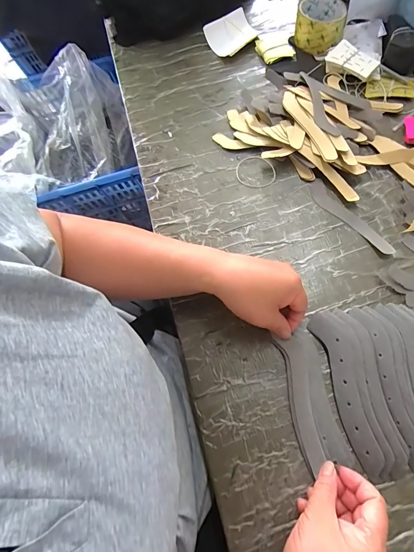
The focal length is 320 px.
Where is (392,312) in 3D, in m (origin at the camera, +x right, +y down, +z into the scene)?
(0.222, 0.041, 0.356)

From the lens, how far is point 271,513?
345mm

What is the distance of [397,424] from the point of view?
0.333m

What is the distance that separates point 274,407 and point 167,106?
492mm

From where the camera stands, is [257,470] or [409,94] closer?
[257,470]

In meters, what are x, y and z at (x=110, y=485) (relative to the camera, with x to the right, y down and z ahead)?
(-0.056, 0.129, 0.238)

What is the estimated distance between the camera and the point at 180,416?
1.278 ft

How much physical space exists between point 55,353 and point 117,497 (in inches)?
3.96

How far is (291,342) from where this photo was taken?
0.377m

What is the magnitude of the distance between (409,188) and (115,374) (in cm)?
42.6

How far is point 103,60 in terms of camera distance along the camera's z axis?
2.796 ft

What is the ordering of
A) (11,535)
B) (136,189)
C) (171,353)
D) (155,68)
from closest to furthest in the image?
(11,535) < (171,353) < (155,68) < (136,189)

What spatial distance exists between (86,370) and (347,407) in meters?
0.266

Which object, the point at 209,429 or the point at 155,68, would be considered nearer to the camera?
the point at 209,429

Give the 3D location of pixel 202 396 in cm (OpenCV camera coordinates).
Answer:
(0.2, 13.0, 38.8)

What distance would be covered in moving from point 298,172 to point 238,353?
0.886 feet

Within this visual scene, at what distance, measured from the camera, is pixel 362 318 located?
14.33 inches

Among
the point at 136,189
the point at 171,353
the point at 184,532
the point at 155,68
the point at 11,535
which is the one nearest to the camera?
the point at 11,535

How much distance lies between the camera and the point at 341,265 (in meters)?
0.402

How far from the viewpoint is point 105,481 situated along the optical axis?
236 millimetres

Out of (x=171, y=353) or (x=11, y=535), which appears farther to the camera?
(x=171, y=353)

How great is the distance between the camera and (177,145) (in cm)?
50.5
